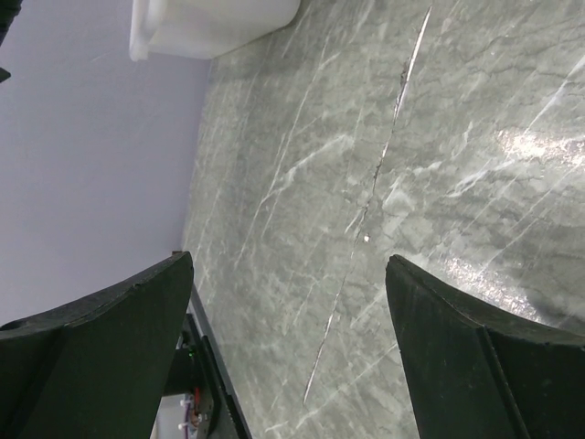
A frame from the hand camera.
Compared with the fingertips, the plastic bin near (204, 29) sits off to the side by 0.099 meters left.
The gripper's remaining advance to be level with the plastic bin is 0.315 meters.
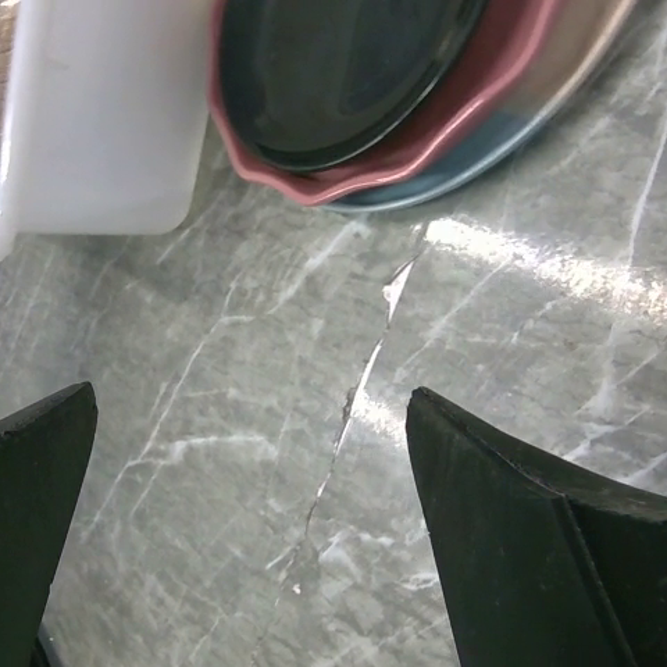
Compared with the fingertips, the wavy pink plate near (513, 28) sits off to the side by 0.089 meters right.
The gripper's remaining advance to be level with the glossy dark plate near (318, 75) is 0.171 meters.
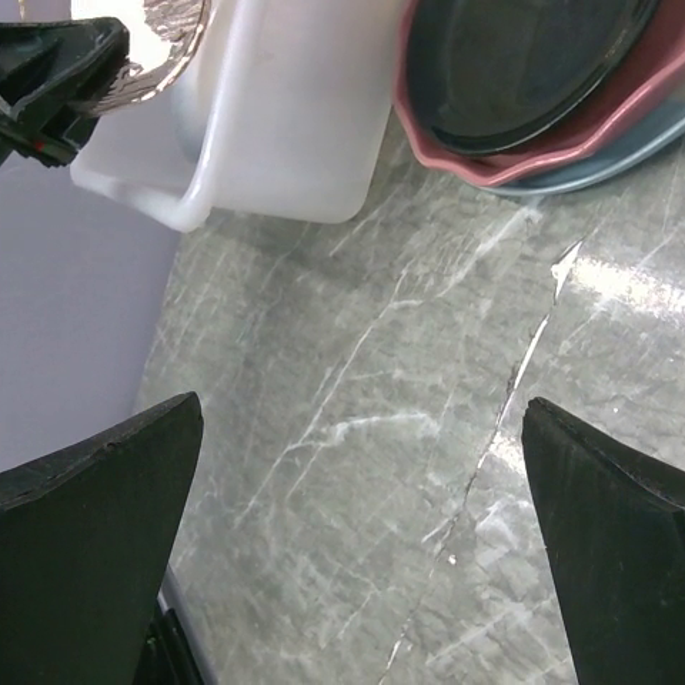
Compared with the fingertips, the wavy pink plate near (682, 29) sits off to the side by 0.121 meters right.
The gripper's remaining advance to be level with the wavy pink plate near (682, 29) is 0.147 meters.
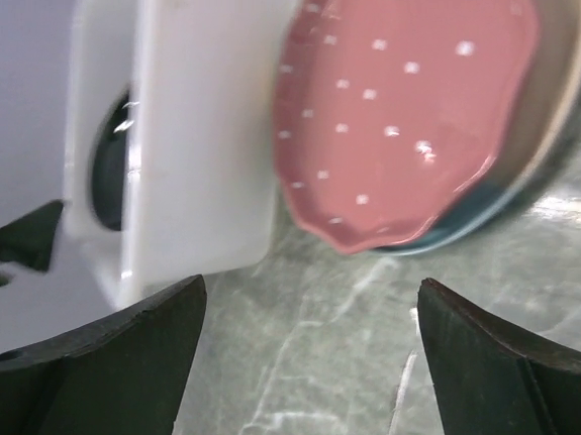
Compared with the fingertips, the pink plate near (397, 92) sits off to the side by 0.047 meters right.
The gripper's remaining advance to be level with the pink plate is 0.127 meters.
